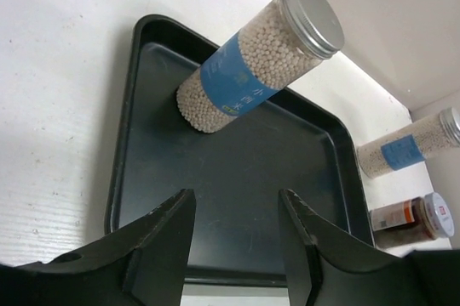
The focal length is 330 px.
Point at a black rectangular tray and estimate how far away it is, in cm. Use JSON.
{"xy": [289, 144], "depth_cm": 42.0}
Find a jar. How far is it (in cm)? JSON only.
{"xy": [296, 33], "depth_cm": 22.7}
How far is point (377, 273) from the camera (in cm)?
4.2
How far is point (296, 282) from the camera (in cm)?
10.4
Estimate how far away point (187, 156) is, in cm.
30.1
